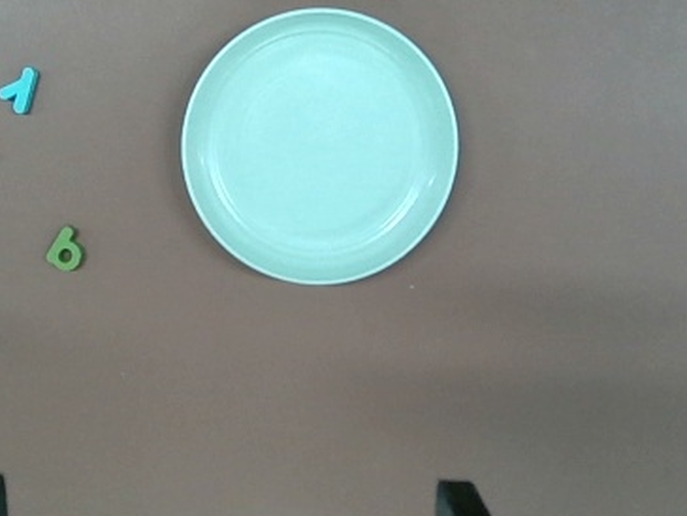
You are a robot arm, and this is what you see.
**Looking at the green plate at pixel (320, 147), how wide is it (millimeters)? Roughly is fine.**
199 millimetres

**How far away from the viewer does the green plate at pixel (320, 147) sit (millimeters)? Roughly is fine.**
543 millimetres

